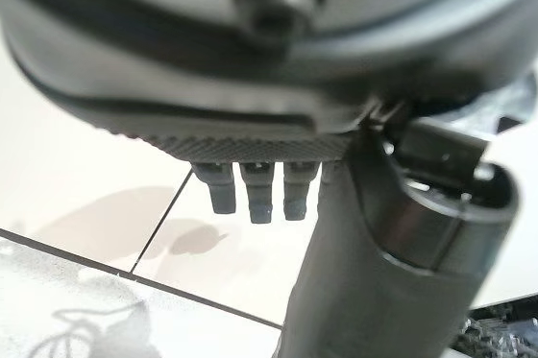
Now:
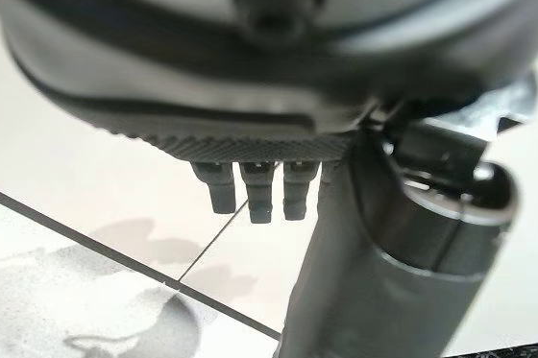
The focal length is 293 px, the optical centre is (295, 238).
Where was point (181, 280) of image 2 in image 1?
[136, 271]
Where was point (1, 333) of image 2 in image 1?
out of view
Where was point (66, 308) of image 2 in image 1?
[11, 312]
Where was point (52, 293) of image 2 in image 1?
out of view
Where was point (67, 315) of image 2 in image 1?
[13, 319]
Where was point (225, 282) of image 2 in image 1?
[182, 269]
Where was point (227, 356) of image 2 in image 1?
[197, 341]
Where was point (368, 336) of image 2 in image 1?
on the gripper
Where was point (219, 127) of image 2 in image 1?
on the gripper
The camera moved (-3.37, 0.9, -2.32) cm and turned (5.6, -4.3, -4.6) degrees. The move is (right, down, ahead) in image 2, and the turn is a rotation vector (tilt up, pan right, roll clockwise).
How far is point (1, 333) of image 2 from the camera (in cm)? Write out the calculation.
In image 1: out of view, so can't triangulate
Estimated depth ≈ 47.3 cm
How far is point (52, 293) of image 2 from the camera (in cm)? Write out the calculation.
In image 1: out of view, so can't triangulate
Estimated depth ≈ 52.4 cm
